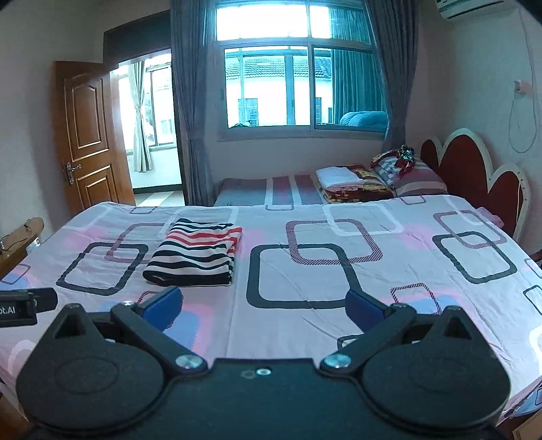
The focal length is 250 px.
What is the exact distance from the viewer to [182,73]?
1.772m

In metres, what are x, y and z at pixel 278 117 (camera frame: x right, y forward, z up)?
(0.156, 3.410, 1.655)

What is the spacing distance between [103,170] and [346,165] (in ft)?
7.677

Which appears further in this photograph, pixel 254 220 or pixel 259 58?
pixel 259 58

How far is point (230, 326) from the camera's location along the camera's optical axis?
43.8 centimetres

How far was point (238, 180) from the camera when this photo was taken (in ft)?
7.504

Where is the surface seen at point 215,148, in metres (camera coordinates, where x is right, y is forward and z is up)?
(-0.483, 2.215, 0.772)

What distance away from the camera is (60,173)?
5.024ft

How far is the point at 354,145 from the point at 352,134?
109 mm

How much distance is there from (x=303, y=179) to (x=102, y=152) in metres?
1.939

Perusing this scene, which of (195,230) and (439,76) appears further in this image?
(439,76)

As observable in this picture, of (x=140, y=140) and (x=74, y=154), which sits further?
(x=140, y=140)

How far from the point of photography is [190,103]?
6.252 feet

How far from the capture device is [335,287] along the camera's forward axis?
0.527 meters

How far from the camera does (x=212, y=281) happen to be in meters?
0.553

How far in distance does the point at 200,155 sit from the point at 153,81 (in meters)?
2.276

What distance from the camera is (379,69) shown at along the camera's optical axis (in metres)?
1.868

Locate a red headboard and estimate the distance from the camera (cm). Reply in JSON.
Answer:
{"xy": [474, 176], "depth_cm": 139.8}
